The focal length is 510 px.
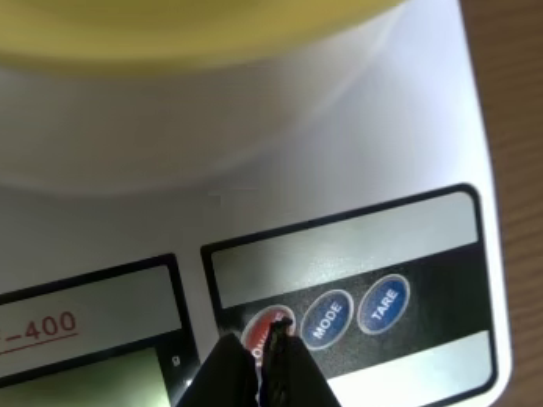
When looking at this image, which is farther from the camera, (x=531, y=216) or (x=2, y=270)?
(x=531, y=216)

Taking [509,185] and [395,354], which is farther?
[509,185]

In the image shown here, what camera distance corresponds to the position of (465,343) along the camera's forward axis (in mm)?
129

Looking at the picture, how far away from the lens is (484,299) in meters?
0.128

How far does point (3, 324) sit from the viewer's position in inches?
4.00

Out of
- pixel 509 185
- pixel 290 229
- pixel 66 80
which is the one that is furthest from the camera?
pixel 509 185

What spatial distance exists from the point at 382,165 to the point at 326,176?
0.014 m

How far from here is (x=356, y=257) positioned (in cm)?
11.8

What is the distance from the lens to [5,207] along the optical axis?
9.9 centimetres

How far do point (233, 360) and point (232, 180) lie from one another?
0.040 metres

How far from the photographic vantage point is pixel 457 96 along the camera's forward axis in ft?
0.394

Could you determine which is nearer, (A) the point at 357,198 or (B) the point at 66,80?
(B) the point at 66,80

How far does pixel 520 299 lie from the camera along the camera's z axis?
0.152 metres

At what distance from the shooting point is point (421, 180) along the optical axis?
119 mm

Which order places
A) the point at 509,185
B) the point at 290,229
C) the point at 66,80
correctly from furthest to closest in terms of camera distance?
the point at 509,185
the point at 290,229
the point at 66,80

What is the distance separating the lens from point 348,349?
12.1 centimetres

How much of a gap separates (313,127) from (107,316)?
2.36 inches

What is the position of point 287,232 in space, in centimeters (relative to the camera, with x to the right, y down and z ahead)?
(0.3, 0.6, 11.3)

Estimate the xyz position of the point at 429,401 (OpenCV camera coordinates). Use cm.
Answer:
(4.0, 4.9, 12.9)

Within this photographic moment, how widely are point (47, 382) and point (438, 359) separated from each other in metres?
0.091

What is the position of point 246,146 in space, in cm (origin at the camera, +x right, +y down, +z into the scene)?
(-0.5, -1.2, 10.8)

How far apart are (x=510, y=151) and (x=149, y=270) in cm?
10.9
